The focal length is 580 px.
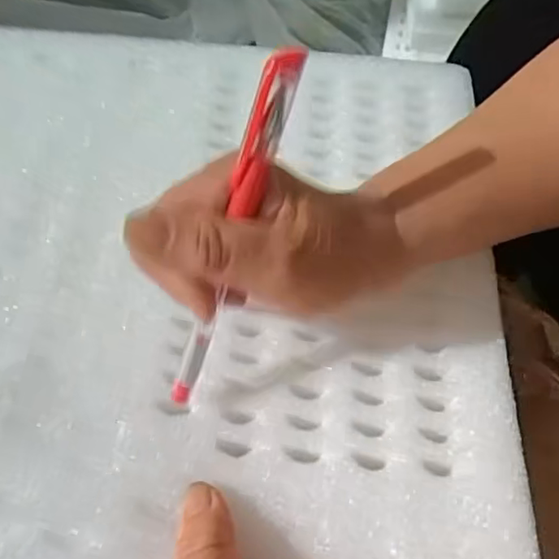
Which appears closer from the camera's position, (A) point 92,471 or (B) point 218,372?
(A) point 92,471

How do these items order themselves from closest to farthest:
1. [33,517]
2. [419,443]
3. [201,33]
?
[33,517] → [419,443] → [201,33]

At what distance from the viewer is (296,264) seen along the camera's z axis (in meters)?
0.212

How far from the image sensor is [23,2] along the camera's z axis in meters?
0.855

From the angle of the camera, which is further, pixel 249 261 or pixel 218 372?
pixel 218 372

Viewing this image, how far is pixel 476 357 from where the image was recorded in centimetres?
28.1

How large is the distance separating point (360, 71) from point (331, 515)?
0.909 ft

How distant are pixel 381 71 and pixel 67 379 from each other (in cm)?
27.4

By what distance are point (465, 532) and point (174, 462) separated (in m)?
0.125

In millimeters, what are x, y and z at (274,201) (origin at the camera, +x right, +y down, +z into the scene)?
(-2, -29, 216)

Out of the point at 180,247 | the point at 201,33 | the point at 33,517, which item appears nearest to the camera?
the point at 180,247

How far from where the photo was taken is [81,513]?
0.755ft

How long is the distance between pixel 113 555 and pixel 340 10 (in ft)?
3.134

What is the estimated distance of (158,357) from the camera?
0.274 m

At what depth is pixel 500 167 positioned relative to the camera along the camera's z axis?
25.4 cm

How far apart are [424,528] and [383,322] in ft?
0.318

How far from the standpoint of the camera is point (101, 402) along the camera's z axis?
0.848 ft

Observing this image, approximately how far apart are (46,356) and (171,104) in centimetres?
17.9

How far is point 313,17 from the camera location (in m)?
0.947

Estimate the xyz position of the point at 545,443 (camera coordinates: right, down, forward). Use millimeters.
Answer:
(153, 94, 333)

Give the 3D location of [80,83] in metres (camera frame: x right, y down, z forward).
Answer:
(-0.125, -0.123, 0.364)

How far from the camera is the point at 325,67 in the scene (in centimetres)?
38.3

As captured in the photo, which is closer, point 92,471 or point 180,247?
point 180,247
